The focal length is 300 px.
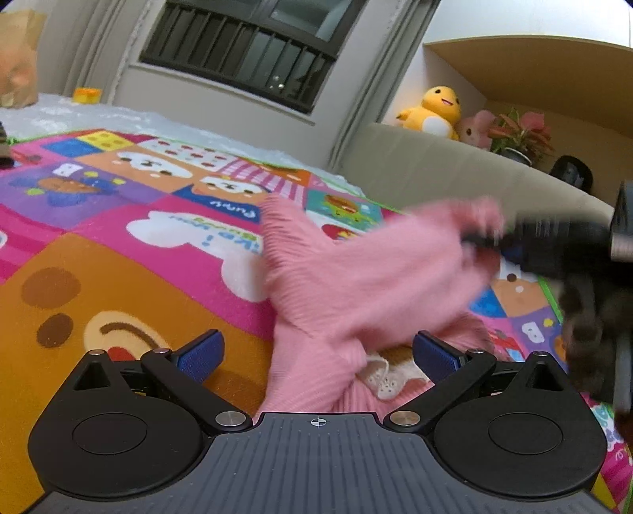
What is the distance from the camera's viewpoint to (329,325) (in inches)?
5.93

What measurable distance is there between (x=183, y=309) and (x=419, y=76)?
5.226 ft

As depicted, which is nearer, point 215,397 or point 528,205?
point 215,397

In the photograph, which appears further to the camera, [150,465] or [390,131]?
[390,131]

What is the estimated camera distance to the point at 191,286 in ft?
0.601

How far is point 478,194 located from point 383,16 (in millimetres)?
1988

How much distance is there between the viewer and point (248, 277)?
23.5 cm

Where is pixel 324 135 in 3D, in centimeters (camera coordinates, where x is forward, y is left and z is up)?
(210.4, -4.5, 93.8)

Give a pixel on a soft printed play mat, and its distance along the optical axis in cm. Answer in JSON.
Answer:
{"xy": [119, 257], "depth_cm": 15.9}

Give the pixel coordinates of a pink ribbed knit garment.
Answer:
(356,277)

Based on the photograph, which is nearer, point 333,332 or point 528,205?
point 333,332

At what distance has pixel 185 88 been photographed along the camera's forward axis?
166.5cm

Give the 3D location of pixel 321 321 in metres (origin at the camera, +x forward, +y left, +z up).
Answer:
(0.152, -0.002, -0.032)

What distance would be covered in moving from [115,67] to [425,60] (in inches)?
76.34

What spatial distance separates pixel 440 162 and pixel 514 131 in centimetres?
30.6

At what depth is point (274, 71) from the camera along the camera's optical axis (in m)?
1.898

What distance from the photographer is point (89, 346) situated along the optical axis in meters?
0.099

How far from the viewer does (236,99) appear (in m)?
1.816

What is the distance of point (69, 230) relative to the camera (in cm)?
15.5
